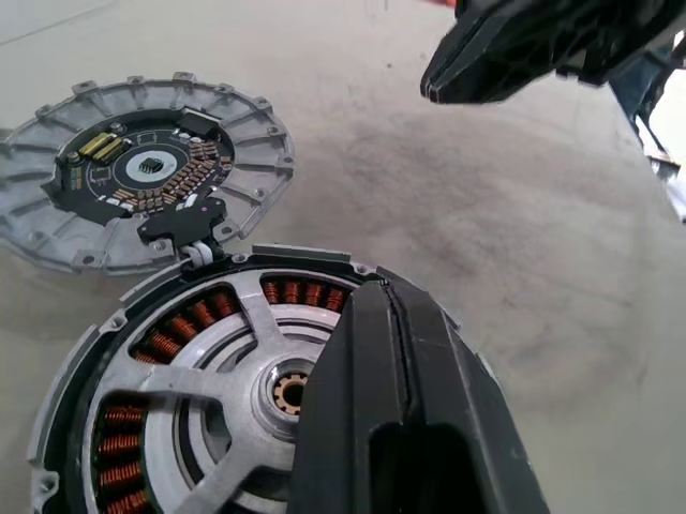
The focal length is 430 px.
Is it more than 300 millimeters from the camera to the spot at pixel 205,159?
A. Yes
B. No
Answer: B
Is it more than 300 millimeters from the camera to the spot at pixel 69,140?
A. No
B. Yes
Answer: A
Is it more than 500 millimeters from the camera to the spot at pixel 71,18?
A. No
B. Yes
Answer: A
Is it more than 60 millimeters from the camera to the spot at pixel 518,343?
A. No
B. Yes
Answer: B
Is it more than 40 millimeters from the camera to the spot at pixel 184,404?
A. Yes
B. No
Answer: A
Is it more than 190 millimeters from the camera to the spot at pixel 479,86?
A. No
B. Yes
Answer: A
